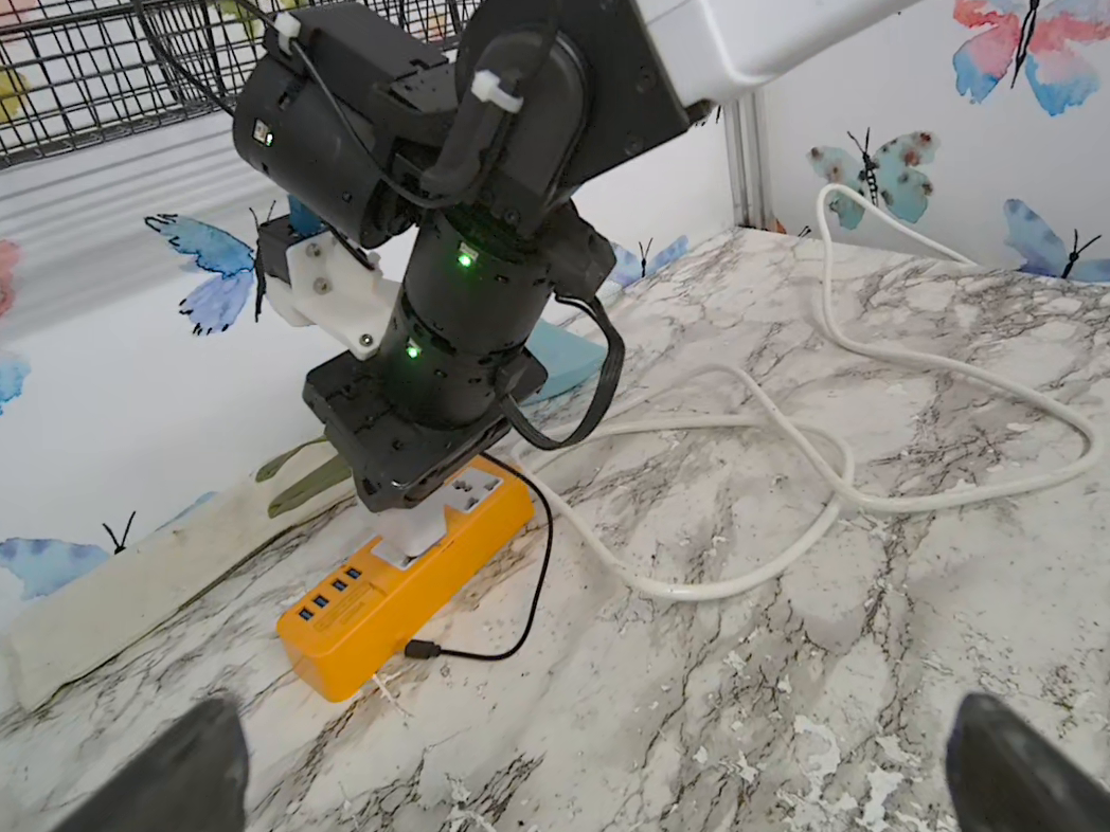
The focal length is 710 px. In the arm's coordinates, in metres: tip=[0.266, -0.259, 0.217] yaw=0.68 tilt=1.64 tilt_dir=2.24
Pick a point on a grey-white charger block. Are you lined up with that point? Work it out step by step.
Grey-white charger block: at (410, 527)
Where the gripper would land if lowered vertically: below the image
Gap right in the image ≈ -0.127 m
Gap up in the image ≈ 0.272 m
Image right, in the arm's axes = (cos(yaw), sin(yaw)) = (cos(0.68), sin(0.68)) = (0.778, 0.629)
Image up, in the arm's axes = (-sin(yaw), cos(yaw)) = (-0.629, 0.778)
Move = gap right × image right + gap up × image up = -0.127 × (0.778, 0.629) + 0.272 × (-0.629, 0.778) = (-0.270, 0.132) m
Goal = tip + move = (0.266, -0.259) + (-0.270, 0.132) = (-0.004, -0.127) m
Length of the move = √((-0.270)² + 0.132²) = 0.301 m
Lined up (within 0.02 m)? 0.301 ≥ 0.02, so no
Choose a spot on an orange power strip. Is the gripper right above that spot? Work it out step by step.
Orange power strip: at (405, 601)
Where the gripper would land if lowered vertically: below the image
Gap right in the image ≈ -0.126 m
Gap up in the image ≈ 0.234 m
Image right, in the arm's axes = (cos(yaw), sin(yaw)) = (cos(0.68), sin(0.68)) = (0.778, 0.629)
Image up, in the arm's axes = (-sin(yaw), cos(yaw)) = (-0.629, 0.778)
Move = gap right × image right + gap up × image up = -0.126 × (0.778, 0.629) + 0.234 × (-0.629, 0.778) = (-0.245, 0.103) m
Goal = tip + move = (0.266, -0.259) + (-0.245, 0.103) = (0.021, -0.156) m
Length of the move = √((-0.245)² + 0.103²) = 0.266 m
Lined up (within 0.02 m)? 0.266 ≥ 0.02, so no
